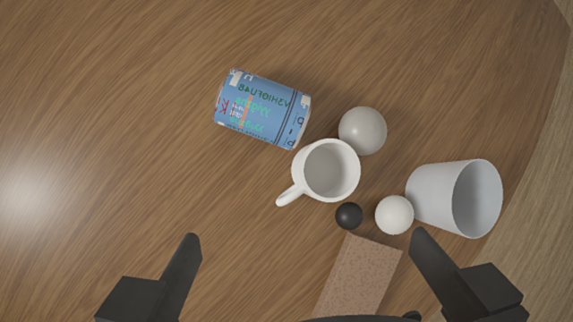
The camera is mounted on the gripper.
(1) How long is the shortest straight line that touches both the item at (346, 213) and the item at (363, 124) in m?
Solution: About 0.065m
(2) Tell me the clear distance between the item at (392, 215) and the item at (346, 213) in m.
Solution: About 0.020m
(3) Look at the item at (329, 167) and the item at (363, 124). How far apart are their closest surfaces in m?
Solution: About 0.005m
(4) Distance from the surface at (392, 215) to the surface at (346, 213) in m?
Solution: About 0.063m
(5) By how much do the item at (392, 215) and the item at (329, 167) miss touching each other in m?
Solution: About 0.059m
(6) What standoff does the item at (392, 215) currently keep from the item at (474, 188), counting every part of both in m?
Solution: About 0.009m
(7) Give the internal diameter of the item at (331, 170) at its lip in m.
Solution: About 0.067m
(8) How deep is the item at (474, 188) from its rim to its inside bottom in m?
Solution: About 0.112m
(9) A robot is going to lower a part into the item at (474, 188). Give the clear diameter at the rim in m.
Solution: About 0.101m
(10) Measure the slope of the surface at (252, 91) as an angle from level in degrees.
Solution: About 11 degrees
